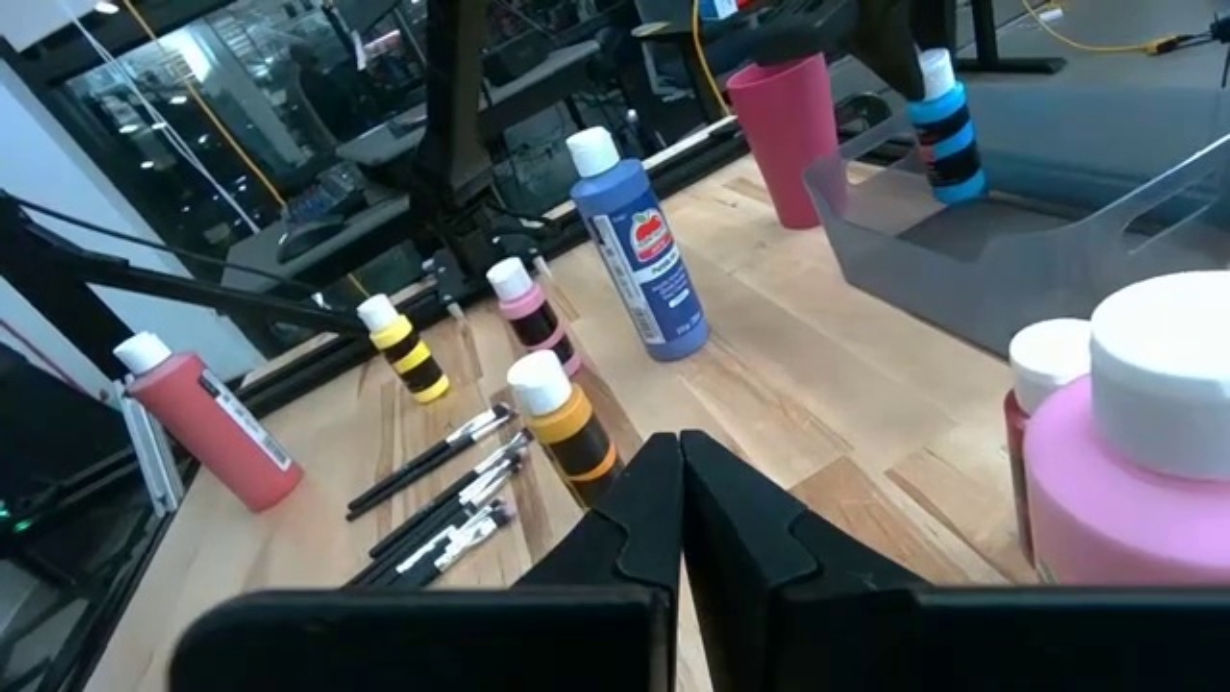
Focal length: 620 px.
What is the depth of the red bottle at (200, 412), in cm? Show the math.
Real span ≈ 16.1 cm
Endpoints: (129, 341), (283, 494)
Apparent span = √((283 − 129)² + (494 − 341)²) = 217 px
Depth = focal length × real span / apparent span = 620 × 16.1 / 217 = 46.0 cm
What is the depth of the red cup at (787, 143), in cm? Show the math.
Real span ≈ 6.5 cm
Endpoints: (754, 155), (834, 128)
Apparent span = √((834 − 754)² + (155 − 128)²) = 84 px
Depth = focal length × real span / apparent span = 620 × 6.5 / 84 = 48.0 cm
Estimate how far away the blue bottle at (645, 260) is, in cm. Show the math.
Real span ≈ 16.7 cm
Endpoints: (582, 131), (691, 353)
Apparent span = √((691 − 582)² + (353 − 131)²) = 247 px
Depth = focal length × real span / apparent span = 620 × 16.7 / 247 = 41.9 cm
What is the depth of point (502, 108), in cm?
109.5
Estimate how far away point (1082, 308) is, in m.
0.297
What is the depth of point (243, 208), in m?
3.408
